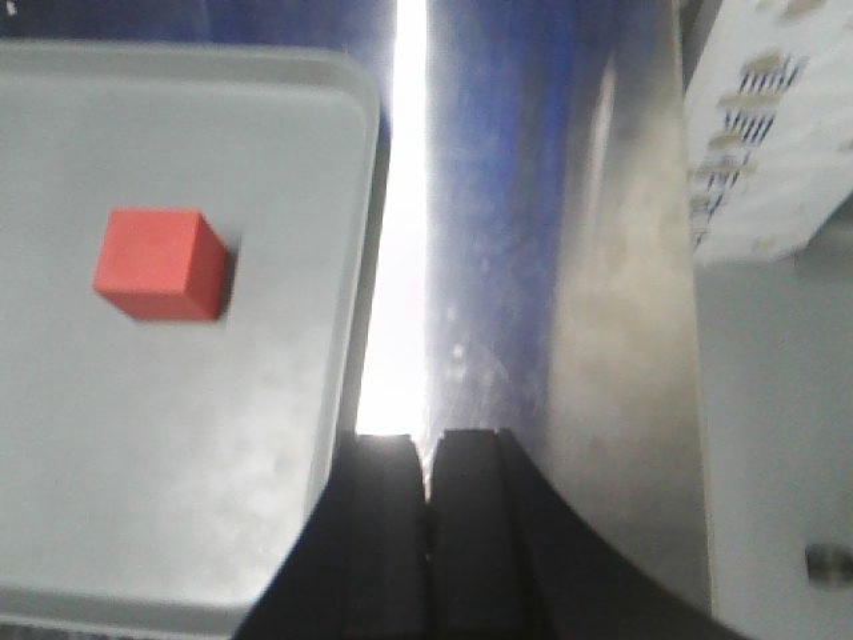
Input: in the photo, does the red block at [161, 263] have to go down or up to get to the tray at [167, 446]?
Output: down
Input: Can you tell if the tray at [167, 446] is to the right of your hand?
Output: No
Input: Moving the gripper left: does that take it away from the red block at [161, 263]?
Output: No
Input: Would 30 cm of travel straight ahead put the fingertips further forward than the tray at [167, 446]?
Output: Yes
